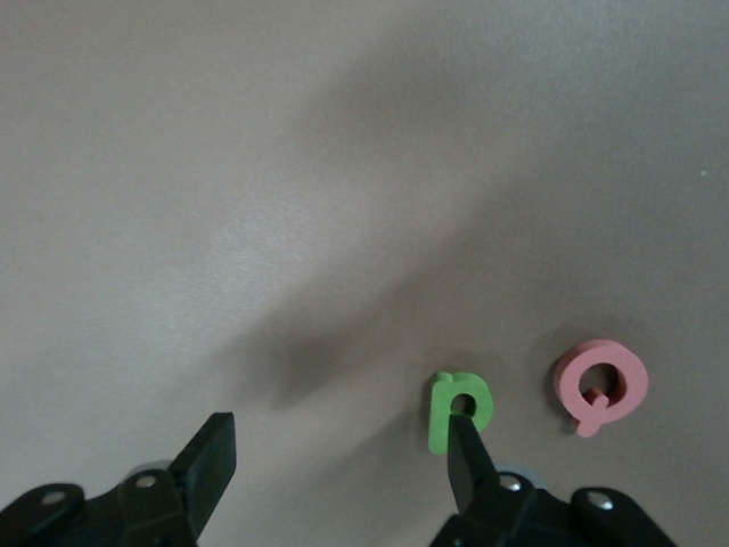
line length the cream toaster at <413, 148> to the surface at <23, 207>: not in frame
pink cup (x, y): not in frame
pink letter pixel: <599, 384>
